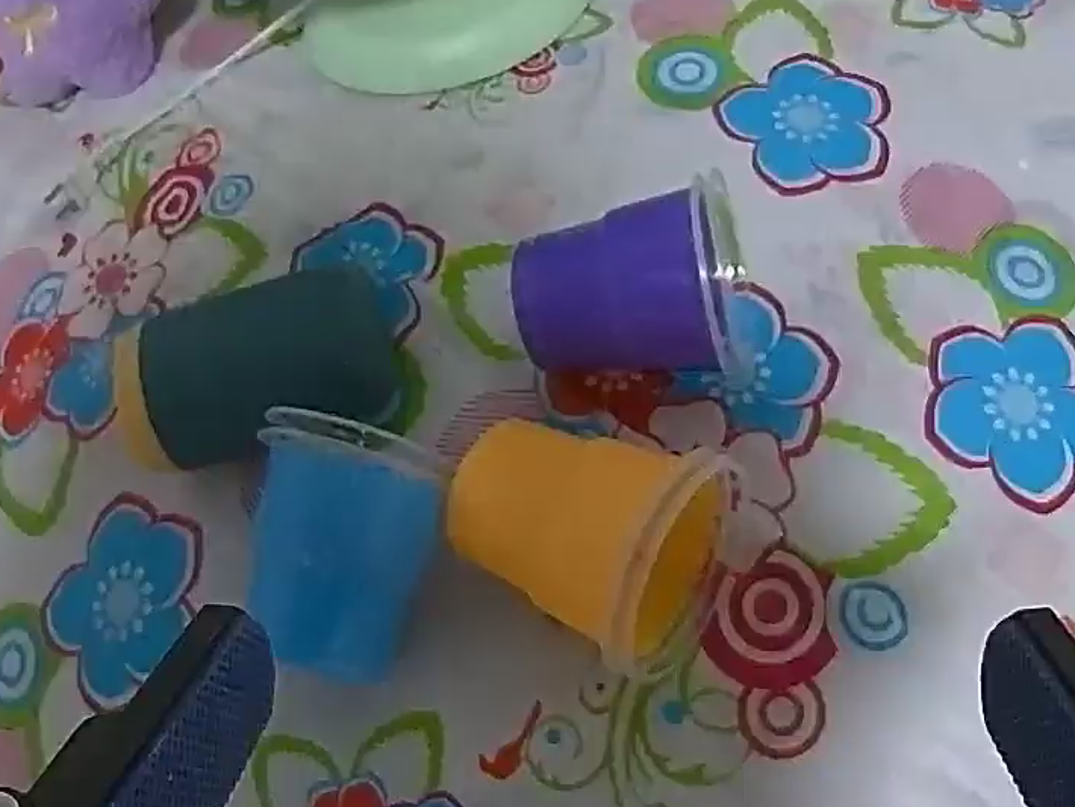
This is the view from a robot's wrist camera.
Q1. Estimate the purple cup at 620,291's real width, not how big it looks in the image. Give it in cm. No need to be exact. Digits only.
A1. 6

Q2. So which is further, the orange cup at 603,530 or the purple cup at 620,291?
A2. purple cup

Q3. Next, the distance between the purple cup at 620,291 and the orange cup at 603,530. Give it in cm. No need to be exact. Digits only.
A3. 9

